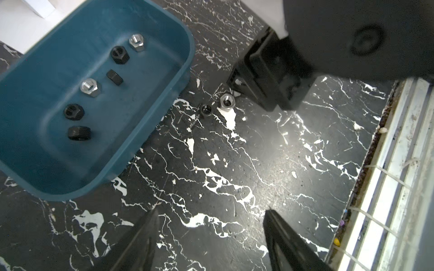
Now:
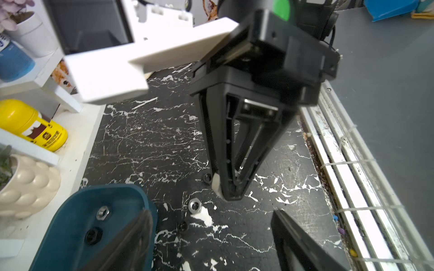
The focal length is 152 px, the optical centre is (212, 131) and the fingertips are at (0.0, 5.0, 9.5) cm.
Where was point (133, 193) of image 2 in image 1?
[177, 44]
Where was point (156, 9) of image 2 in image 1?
out of view
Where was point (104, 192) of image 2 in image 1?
[150, 17]
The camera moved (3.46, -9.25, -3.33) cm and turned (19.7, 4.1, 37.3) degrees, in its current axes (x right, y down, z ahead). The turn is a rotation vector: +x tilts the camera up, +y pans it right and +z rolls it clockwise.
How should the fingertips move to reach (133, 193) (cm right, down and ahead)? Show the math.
In image 1: (177, 44)
Lens distortion: small, but non-square pixels can throw off triangulation
Depth: about 27.7 cm
Right of the camera: about -14.4 cm
Down from the camera: about 10.6 cm
From the fingertips = (right, down, depth) - fingertips = (-14.4, 10.6, 27.7) - (0.0, 5.0, 9.5) = (-14.4, 5.6, 18.2) cm
Between the fingers? no
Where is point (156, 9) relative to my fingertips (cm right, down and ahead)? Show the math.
In image 1: out of view, so can't triangulate
Depth: about 8.7 cm
Right of the camera: about -3.2 cm
Down from the camera: about -6.5 cm
From the fingertips = (right, down, depth) - fingertips = (-3.2, -6.5, 8.7) - (0.0, 5.0, 9.5) = (-3.2, -11.5, -0.8) cm
Between the fingers? no
